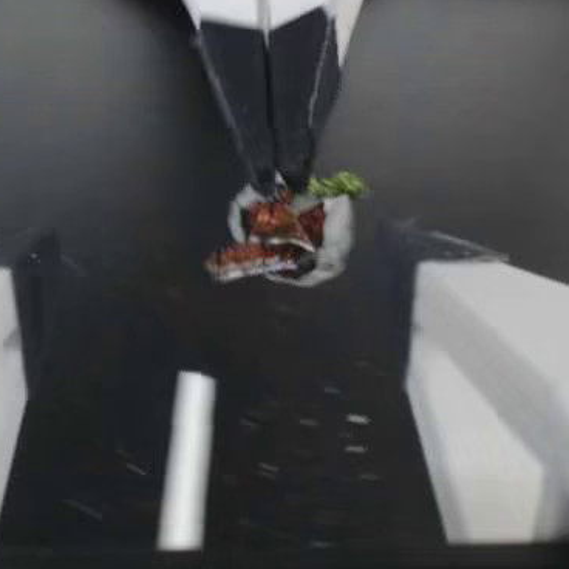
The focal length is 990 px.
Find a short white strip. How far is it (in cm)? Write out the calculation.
Location: (186, 489)
Opposite edges: (167, 460), (208, 463)
Span in the image = √((208 − 167)² + (463 − 460)²) = 41 px
Actual span ≈ 1.4 cm
Depth = focal length × actual span ÷ span in the image = 990 × 1.4 ÷ 41 = 33.8 cm
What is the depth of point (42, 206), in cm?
43.4
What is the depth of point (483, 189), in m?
0.45
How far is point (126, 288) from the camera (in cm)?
40.0
